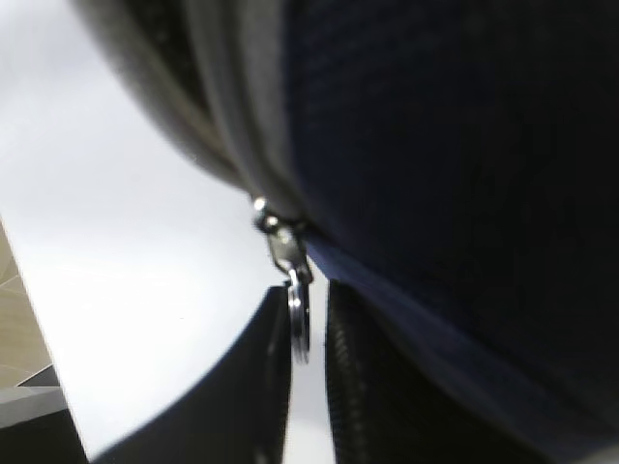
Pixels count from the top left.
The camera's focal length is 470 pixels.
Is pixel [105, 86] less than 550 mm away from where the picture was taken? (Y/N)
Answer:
Y
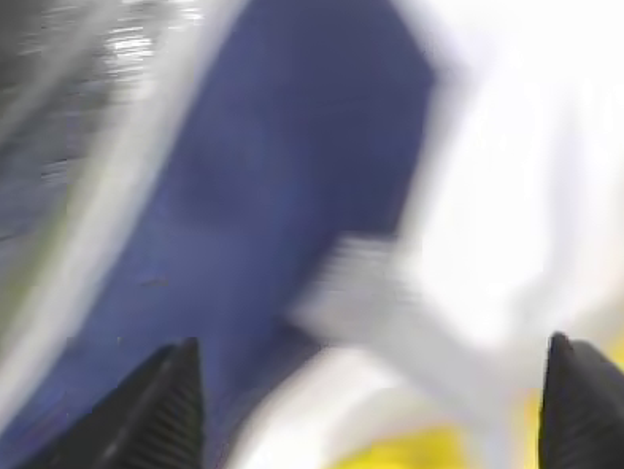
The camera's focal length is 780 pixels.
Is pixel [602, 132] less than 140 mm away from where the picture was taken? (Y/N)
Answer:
N
